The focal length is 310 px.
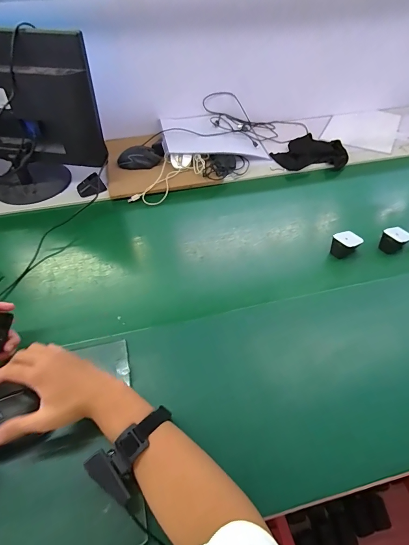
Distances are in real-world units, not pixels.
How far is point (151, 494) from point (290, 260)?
53.5cm

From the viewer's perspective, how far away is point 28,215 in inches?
30.23

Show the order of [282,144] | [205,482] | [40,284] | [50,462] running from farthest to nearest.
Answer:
[282,144], [40,284], [50,462], [205,482]

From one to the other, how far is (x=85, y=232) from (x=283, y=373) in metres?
0.55

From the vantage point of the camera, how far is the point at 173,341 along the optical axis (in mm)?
681

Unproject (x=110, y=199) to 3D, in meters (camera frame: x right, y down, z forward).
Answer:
(-0.240, -0.188, 0.796)

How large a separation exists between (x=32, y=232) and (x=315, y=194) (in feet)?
2.32

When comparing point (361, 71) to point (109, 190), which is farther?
point (361, 71)

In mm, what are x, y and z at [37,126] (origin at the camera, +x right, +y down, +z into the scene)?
(-389, -341, 724)

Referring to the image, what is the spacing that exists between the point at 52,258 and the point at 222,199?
43.0 cm

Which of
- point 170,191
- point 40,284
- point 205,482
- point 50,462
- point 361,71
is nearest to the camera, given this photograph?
point 205,482

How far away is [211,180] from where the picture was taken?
2.715 ft

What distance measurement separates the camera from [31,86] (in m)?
0.66

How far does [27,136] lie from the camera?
0.77m

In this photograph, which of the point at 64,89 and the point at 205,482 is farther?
the point at 64,89

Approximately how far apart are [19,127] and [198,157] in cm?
43.8

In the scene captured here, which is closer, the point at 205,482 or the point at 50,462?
the point at 205,482

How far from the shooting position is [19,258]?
67.3 centimetres

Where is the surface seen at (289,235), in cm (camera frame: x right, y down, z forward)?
(20.7, -8.9, 75.2)

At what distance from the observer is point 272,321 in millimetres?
690

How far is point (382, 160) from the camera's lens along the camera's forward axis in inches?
35.86

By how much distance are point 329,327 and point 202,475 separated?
0.41m

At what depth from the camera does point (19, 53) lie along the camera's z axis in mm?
619
